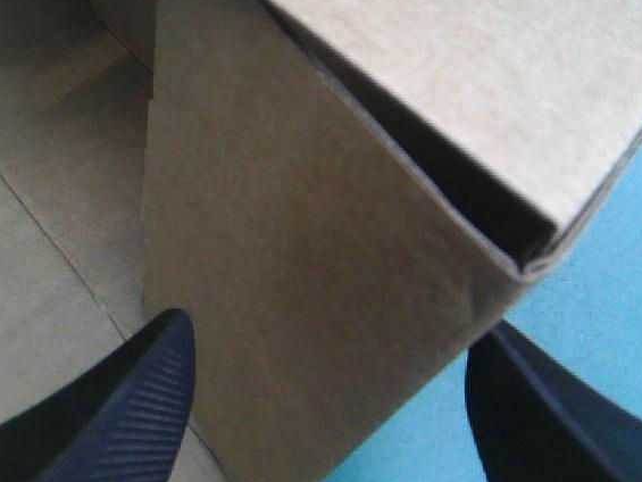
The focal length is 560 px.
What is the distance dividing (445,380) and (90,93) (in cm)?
24.4

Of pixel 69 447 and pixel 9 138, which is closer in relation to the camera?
pixel 69 447

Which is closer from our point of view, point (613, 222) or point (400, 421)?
point (400, 421)

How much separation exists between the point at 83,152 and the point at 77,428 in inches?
9.84

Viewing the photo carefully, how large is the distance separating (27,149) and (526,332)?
10.63 inches

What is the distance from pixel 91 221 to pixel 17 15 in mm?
134

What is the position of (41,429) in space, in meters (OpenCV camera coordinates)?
(-0.037, 0.025, 0.076)

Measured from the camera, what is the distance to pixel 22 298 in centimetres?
26.3

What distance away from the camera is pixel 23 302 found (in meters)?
0.26

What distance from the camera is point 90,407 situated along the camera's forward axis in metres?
0.08

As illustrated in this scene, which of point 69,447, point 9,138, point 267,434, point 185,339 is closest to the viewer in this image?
point 69,447

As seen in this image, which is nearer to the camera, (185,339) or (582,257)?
(185,339)

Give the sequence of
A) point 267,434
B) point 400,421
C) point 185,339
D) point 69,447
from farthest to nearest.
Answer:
point 400,421 > point 267,434 > point 185,339 > point 69,447

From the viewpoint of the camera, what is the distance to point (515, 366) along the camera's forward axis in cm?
9.7

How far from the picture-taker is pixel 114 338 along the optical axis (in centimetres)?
25.9

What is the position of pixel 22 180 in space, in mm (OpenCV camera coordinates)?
(-152, -31, 287)

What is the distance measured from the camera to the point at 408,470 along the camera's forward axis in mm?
247

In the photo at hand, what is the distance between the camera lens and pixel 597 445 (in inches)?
2.94

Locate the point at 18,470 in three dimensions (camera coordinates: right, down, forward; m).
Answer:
(-0.034, 0.026, 0.066)

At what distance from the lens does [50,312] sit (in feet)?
0.86

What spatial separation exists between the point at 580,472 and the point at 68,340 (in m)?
0.23

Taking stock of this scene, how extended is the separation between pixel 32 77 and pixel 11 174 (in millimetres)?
65

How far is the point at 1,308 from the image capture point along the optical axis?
0.26 meters
